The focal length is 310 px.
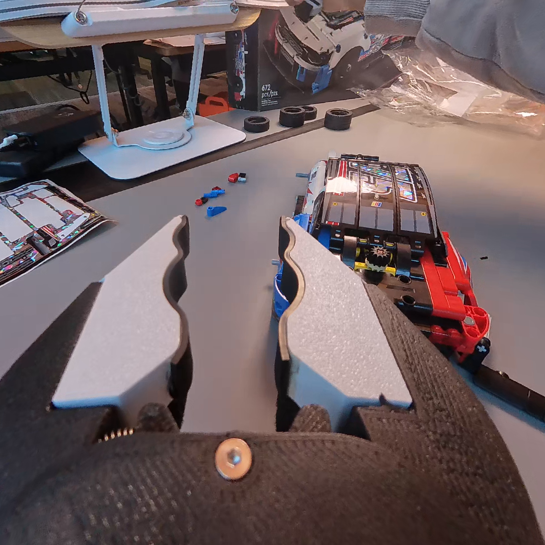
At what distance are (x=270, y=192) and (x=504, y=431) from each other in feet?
0.89

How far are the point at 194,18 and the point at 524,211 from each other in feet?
1.37

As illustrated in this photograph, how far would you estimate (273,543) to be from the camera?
0.04m

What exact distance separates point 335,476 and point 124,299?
0.07 m

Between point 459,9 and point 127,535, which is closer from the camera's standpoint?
point 127,535

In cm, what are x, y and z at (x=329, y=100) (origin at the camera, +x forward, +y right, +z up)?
(62.1, 11.4, 35.6)

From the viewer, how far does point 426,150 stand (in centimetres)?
45.6

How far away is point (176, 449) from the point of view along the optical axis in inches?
2.05

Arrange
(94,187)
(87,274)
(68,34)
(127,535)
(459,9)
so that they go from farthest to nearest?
1. (94,187)
2. (459,9)
3. (68,34)
4. (87,274)
5. (127,535)

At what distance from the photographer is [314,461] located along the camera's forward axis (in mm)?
54

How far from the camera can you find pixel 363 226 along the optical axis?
0.21m

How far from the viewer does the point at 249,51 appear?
1.659 feet

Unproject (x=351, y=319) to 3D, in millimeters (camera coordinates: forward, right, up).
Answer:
(86, 20, -12)

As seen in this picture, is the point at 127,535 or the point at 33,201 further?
the point at 33,201

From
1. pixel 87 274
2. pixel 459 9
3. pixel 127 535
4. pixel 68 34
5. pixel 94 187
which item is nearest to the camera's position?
pixel 127 535

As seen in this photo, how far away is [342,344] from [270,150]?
16.29 inches

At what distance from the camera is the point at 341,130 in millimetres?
506

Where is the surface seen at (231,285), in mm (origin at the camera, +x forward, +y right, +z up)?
(245, -34, -9)

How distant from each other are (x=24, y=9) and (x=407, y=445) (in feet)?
1.33

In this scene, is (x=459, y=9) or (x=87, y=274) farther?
(x=459, y=9)

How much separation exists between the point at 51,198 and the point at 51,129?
124mm

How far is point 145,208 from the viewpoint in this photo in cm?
31.7

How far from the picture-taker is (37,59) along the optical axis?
1173 mm
